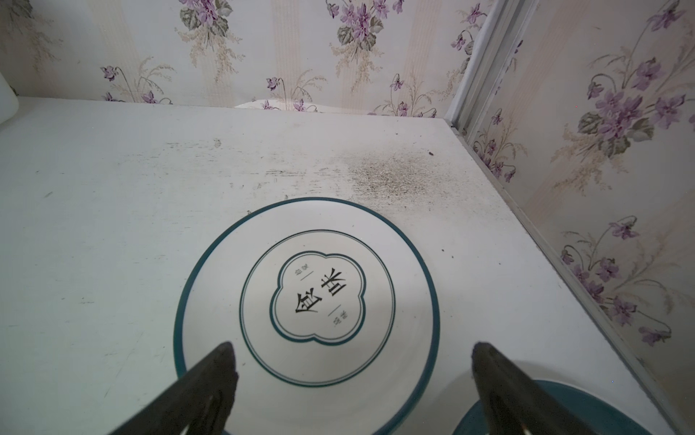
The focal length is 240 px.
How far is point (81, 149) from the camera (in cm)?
27.6
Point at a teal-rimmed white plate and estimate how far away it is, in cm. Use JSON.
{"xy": [310, 286], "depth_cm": 19.9}
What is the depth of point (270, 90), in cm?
40.8
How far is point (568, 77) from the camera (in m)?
0.302
